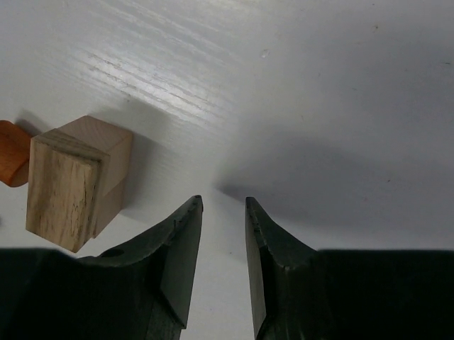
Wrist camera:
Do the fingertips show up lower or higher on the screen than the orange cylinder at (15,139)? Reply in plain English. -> The fingertips are lower in the frame.
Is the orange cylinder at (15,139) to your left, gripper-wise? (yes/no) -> Yes.
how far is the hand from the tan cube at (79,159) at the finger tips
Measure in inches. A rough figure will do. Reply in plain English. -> The tan cube at (79,159) sits 3in from the gripper's fingertips.
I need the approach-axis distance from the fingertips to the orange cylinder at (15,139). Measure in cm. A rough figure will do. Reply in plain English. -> In the pointing direction, the distance still to close between the jaws and the orange cylinder at (15,139) is 3cm.
